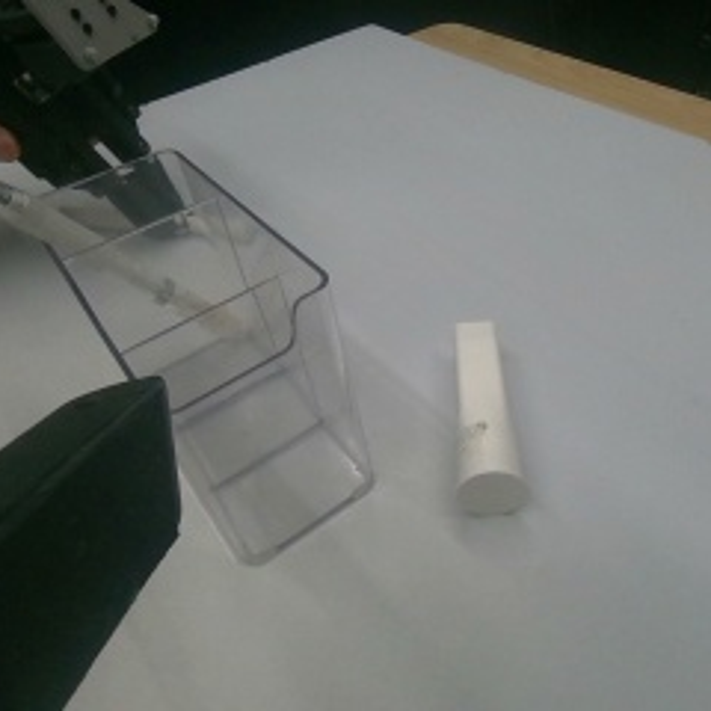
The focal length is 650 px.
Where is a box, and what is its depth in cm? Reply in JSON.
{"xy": [244, 377], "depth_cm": 18.2}
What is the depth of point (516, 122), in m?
0.479
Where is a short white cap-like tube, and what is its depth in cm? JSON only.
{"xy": [493, 493], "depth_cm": 23.4}
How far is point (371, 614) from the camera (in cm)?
21.8
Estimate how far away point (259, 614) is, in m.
0.222
